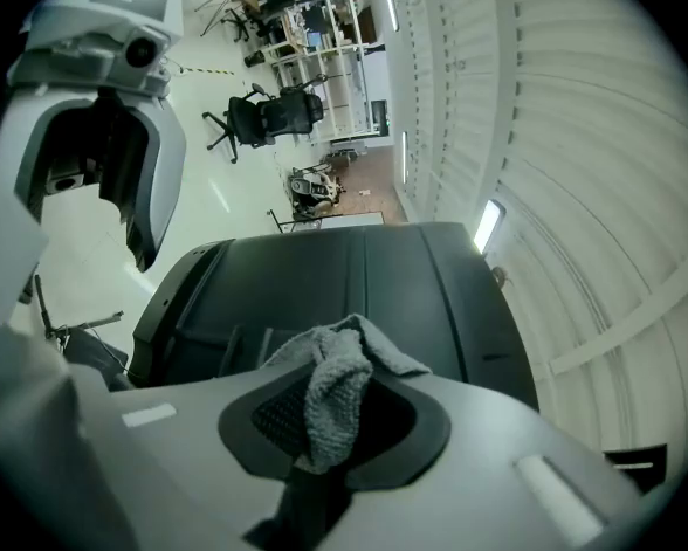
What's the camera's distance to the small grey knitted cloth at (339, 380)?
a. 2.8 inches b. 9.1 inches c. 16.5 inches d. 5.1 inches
a.
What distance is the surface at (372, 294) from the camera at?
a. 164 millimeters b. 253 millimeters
b.
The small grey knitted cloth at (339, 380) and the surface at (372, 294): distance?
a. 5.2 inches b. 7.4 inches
b.
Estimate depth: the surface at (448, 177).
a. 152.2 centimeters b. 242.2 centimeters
b.
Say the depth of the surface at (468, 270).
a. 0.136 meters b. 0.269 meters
b.
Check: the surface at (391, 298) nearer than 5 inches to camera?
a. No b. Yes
a.
